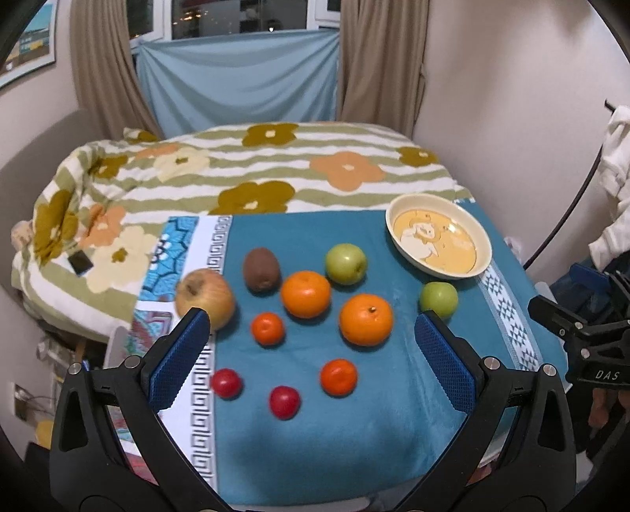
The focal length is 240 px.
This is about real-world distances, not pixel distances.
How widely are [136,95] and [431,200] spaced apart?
1677mm

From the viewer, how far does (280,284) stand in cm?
31.8

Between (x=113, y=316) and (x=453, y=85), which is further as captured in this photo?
(x=453, y=85)

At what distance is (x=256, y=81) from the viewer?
1252mm

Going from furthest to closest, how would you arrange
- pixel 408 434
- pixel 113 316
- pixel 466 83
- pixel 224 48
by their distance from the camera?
1. pixel 224 48
2. pixel 466 83
3. pixel 113 316
4. pixel 408 434

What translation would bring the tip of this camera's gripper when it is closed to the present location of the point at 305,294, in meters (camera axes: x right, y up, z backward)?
(-0.009, -0.024, -0.131)

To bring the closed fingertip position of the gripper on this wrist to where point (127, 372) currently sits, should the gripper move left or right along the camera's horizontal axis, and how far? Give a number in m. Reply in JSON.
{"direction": "left", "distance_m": 0.063}

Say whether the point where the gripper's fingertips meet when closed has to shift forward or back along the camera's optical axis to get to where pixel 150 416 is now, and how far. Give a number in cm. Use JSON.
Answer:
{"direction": "back", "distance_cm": 8.9}

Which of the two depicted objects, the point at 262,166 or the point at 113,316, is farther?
the point at 262,166

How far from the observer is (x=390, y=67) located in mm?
1181

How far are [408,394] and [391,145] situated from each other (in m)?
1.139

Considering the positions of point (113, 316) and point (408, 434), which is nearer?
point (408, 434)

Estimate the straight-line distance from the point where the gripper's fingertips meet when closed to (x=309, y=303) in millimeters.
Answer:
133

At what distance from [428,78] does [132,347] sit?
1.687 meters

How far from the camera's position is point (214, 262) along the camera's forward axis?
33.7cm

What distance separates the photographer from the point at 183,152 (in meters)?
0.955

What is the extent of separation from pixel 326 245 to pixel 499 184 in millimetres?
935

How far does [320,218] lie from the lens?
1.382ft

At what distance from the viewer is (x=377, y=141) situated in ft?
3.632

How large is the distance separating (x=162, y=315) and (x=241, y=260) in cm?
14.1

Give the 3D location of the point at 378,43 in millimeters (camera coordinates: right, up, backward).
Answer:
(369, 1128, -1010)

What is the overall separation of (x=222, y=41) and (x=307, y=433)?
169.9 centimetres

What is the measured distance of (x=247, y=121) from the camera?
4.671ft

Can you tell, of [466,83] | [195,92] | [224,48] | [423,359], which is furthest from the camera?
[195,92]

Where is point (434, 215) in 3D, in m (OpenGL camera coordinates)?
(0.238, 0.050, -0.434)

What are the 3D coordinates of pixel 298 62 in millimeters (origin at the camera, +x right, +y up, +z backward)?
(-93, 1107, -1209)

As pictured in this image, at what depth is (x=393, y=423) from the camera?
19.2 centimetres
